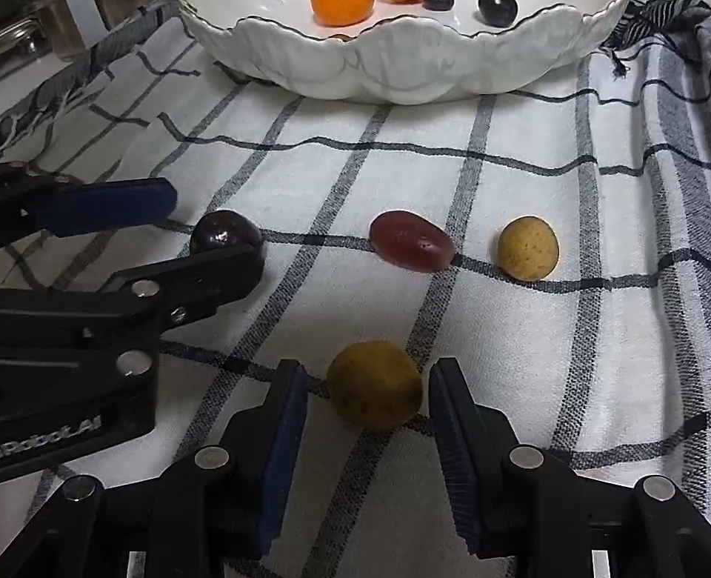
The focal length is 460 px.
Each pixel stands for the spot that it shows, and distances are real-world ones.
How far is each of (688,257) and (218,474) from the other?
0.530 feet

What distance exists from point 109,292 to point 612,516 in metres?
0.118

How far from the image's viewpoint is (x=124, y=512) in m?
0.069

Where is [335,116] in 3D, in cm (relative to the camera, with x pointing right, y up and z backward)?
(-1.1, 9.0, -22.8)

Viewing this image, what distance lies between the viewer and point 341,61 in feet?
0.555

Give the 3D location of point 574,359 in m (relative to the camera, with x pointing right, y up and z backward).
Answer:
(0.071, -0.024, -0.136)

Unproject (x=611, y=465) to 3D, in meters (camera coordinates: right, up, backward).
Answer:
(0.075, -0.055, -0.114)

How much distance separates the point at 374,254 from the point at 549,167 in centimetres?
9.1

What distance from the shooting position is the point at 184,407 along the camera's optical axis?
0.146 metres

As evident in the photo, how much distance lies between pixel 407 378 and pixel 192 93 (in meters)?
0.241

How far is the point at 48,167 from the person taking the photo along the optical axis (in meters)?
0.252

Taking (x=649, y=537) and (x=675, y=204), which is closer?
(x=649, y=537)

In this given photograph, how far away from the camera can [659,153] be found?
0.539ft

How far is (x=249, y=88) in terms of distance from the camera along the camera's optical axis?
258mm

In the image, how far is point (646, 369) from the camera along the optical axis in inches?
5.05

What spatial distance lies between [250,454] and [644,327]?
5.23 inches

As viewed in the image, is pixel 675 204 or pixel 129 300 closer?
pixel 129 300

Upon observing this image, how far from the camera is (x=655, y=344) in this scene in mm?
132

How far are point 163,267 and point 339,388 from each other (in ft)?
0.196

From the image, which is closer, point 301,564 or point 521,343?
point 301,564

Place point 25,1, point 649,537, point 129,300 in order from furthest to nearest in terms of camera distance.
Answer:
point 25,1 → point 129,300 → point 649,537

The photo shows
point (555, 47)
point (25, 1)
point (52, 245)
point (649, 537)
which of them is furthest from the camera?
point (25, 1)

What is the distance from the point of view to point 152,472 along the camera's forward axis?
0.436 ft
